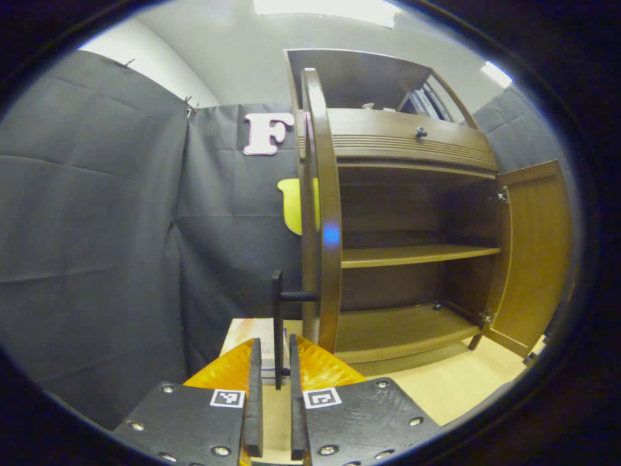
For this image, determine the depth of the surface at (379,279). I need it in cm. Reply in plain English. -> Close to 79.6 cm.
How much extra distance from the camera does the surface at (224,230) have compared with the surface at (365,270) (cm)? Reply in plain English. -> I'd say 17.8 cm.
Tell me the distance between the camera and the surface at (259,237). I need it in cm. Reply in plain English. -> 101.7 cm from the camera.
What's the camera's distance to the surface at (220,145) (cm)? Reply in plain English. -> 101.1 cm.
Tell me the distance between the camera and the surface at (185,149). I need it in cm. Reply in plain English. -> I'd estimate 93.9 cm.
